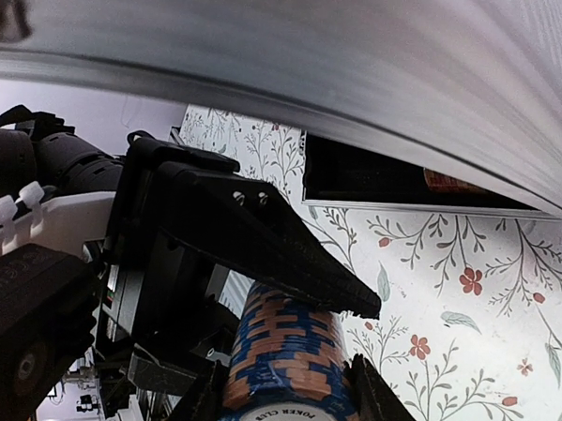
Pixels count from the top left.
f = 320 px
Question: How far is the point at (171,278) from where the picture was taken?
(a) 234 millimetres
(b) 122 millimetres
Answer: (b) 122 millimetres

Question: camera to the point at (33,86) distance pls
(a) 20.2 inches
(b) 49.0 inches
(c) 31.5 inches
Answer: (a) 20.2 inches

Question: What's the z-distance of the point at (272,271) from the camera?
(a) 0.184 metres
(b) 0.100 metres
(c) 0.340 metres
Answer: (b) 0.100 metres

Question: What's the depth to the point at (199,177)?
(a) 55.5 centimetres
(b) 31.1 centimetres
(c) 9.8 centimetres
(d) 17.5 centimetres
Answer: (c) 9.8 centimetres

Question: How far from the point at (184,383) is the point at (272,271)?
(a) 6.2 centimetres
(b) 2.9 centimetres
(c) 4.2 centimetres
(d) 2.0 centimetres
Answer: (a) 6.2 centimetres

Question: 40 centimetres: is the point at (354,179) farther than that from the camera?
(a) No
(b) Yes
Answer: (a) No

